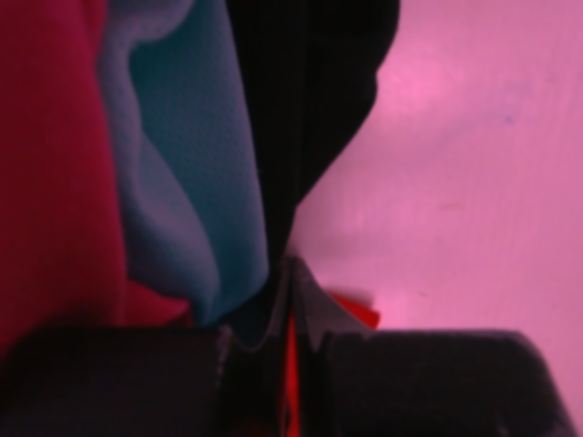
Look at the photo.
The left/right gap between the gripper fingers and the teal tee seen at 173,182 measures 3.1 centimeters to the left.
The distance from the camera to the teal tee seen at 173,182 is 9.7 centimeters.
